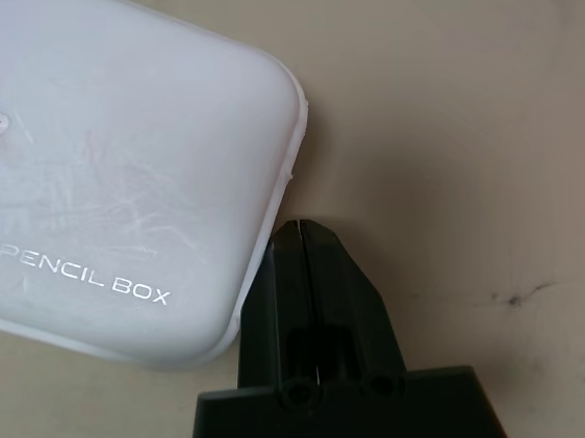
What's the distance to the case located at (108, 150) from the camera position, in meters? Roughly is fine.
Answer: 0.12
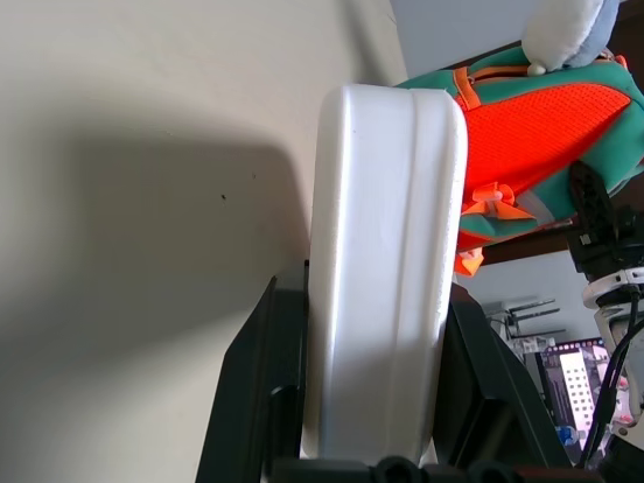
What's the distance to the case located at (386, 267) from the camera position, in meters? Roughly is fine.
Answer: 0.09
